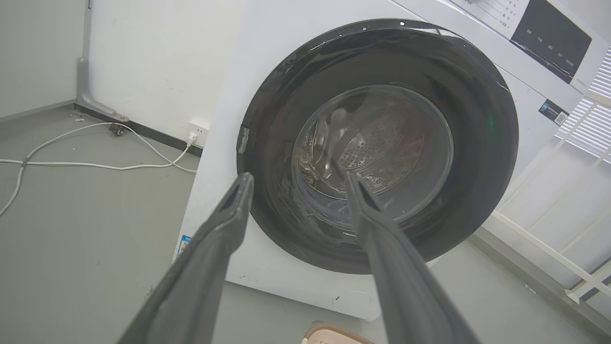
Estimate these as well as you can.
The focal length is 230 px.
<question>What's the depth to the spot at (224, 56)?
a: 23.8 inches
b: 36.7 inches
c: 56.6 inches
d: 87.4 inches</question>
<answer>b: 36.7 inches</answer>
<question>the spot at (411, 105) further than 40 inches from cam
a: No
b: Yes</question>
<answer>a: No</answer>
<question>How far into the scene is the spot at (562, 45), counting from the camera?
a: 21.3 inches
b: 14.5 inches
c: 31.4 inches</question>
<answer>b: 14.5 inches</answer>
<question>depth of the spot at (471, 23)
a: 9.9 inches
b: 14.1 inches</question>
<answer>b: 14.1 inches</answer>
<question>What's the distance to the spot at (561, 48) from the camera position?
a: 14.6 inches
b: 22.4 inches</question>
<answer>a: 14.6 inches</answer>
<question>Report the depth value at the spot at (316, 219).
a: 42.2 inches
b: 20.4 inches</question>
<answer>b: 20.4 inches</answer>
